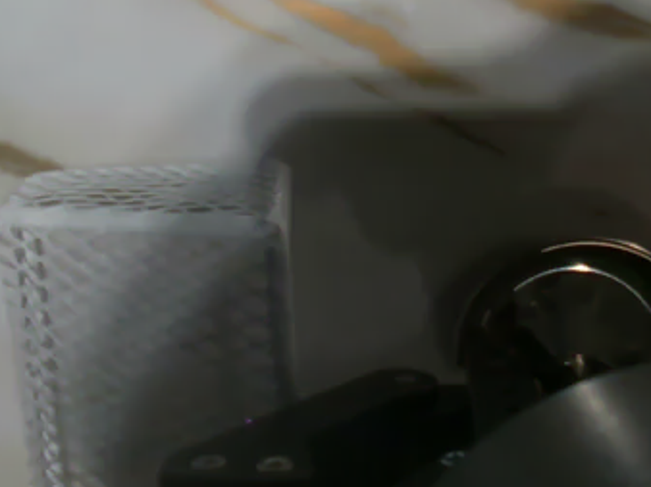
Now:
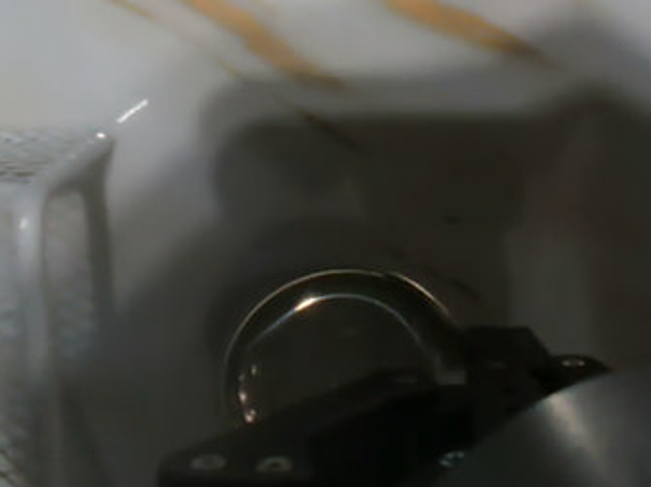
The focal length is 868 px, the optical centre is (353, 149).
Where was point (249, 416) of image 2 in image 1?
hidden
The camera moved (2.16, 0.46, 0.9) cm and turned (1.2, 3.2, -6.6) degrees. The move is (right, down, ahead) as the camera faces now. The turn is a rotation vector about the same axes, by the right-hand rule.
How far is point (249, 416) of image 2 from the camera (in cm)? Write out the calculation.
Match in image 1: hidden, so can't triangulate
Estimated depth ≈ 22.0 cm
